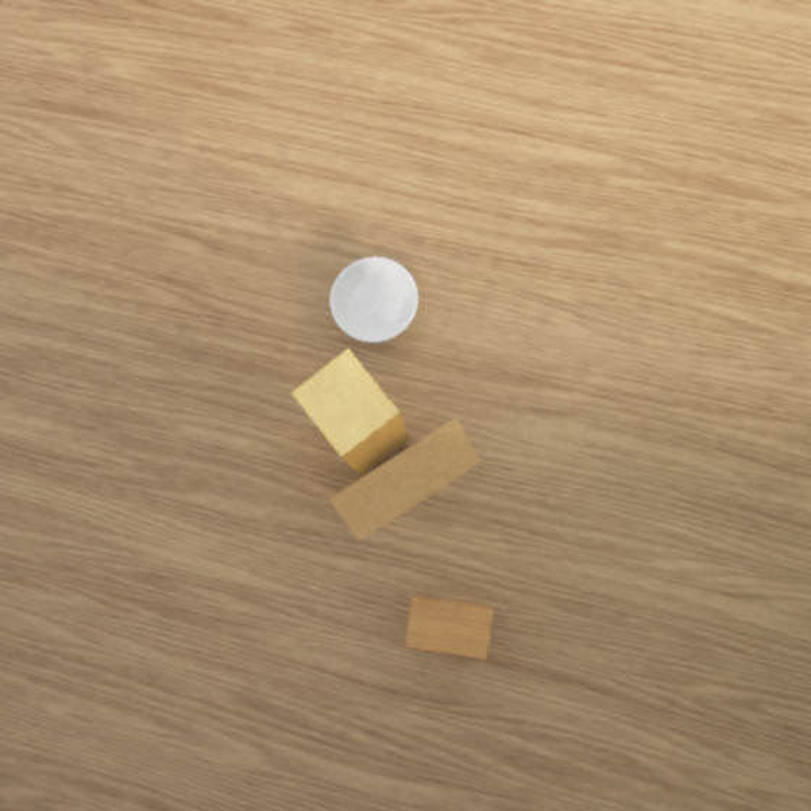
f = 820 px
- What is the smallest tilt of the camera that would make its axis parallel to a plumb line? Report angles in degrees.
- 11°
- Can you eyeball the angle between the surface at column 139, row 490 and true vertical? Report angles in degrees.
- 90°
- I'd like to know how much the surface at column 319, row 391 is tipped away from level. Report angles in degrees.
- 0°
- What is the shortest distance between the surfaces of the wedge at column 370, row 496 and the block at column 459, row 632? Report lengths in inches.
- 2.5 inches
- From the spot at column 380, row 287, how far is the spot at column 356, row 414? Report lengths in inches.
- 7.5 inches
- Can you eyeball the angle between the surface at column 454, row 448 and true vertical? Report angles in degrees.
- 47°
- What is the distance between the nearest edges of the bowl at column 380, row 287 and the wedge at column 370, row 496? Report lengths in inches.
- 3.7 inches
